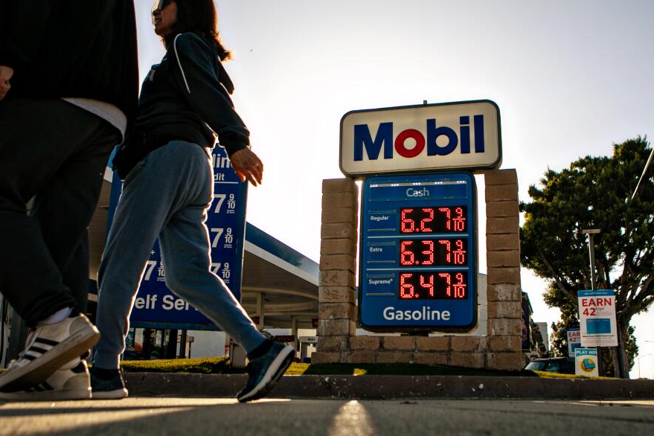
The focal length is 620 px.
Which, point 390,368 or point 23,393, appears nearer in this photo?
point 23,393

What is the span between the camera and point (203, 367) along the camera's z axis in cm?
622

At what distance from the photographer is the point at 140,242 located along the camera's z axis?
9.11 feet

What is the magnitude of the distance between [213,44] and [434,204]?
6.62 metres

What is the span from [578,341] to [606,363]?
3.17 meters

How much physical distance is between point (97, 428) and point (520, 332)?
8.55m

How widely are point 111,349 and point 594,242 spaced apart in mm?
24361

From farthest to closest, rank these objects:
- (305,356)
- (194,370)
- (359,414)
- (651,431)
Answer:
(305,356) > (194,370) > (359,414) > (651,431)

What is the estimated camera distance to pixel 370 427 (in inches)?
51.7

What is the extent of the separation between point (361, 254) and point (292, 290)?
1726 cm

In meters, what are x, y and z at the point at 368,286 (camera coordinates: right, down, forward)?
(0.63, 1.03, 9.35)

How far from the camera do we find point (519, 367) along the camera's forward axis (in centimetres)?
915

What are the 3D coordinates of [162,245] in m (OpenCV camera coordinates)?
(-0.82, 0.14, 3.04)

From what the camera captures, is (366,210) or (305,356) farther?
(305,356)

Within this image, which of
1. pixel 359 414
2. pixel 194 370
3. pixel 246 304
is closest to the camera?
pixel 359 414

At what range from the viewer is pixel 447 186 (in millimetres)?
9594

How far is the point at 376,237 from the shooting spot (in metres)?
9.48

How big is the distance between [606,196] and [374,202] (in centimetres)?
1795

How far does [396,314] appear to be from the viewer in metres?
9.21

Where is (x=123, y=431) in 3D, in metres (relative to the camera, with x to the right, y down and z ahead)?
(-0.36, 0.38, 1.06)

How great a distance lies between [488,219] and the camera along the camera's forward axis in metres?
9.62

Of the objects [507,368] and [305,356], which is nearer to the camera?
[507,368]

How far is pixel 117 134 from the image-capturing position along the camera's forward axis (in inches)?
105
